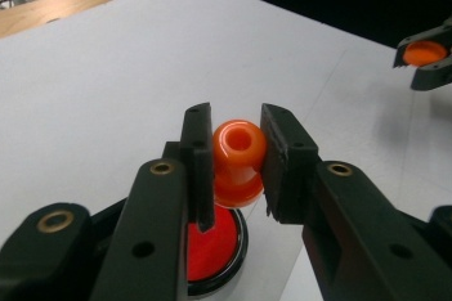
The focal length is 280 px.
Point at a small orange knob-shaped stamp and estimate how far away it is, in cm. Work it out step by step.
Location: (238, 169)
Edge pixels: (239, 120), (239, 206)
Apparent size = 206 − 120 = 86 px
Real size ≈ 3.2 cm
Distance = focal length × real size ÷ apparent size = 280 × 3.2 ÷ 86 = 10.4 cm
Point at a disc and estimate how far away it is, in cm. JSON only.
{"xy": [425, 53], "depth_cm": 21.8}
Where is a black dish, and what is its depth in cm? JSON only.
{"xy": [215, 243], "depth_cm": 15.6}
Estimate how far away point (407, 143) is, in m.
0.26
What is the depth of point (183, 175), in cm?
7.0
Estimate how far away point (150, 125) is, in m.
0.23
